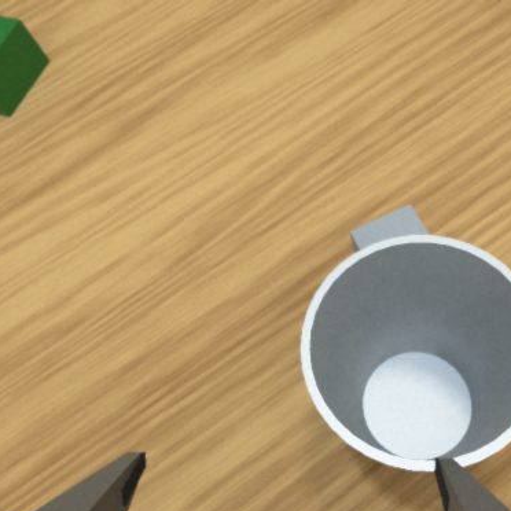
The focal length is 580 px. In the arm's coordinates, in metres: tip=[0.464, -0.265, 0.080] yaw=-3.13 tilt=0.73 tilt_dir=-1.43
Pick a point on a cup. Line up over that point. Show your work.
Cup: at (425, 352)
Going straight down, the gripper lands at: (341, 499)
Error right in the image ≈ 0.042 m
Error up in the image ≈ 0.068 m
Image right, in the arm's axes = (cos(yaw), sin(yaw)) = (cos(-3.13), sin(-3.13)) = (-1.000, -0.012)
Image up, in the arm's axes = (-sin(yaw), cos(yaw)) = (0.012, -1.000)
Move = error right * image right + error up * image up = 0.042 * (-1.000, -0.012) + 0.068 * (0.012, -1.000) = (-0.041, -0.069) m
New position = tip + move = (0.464, -0.265) + (-0.041, -0.069) = (0.423, -0.334) m
Length of the move = sqrt((-0.041)^2 + (-0.069)^2) = 0.080 m
Lined up already (within 0.02 m)? 0.080 >= 0.02, so no
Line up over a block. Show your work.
Block: at (6, 65)
Going straight down, the gripper lands at: (341, 499)
Error right in the image ≈ -0.224 m
Error up in the image ≈ 0.266 m
Image right, in the arm's axes = (cos(yaw), sin(yaw)) = (cos(-3.13), sin(-3.13)) = (-1.000, -0.012)
Image up, in the arm's axes = (-sin(yaw), cos(yaw)) = (0.012, -1.000)
Move = error right * image right + error up * image up = -0.224 * (-1.000, -0.012) + 0.266 * (0.012, -1.000) = (0.227, -0.263) m
New position = tip + move = (0.464, -0.265) + (0.227, -0.263) = (0.691, -0.528) m
Length of the move = sqrt(0.227^2 + (-0.263)^2) = 0.347 m
Lined up already (within 0.02 m)? 0.347 >= 0.02, so no
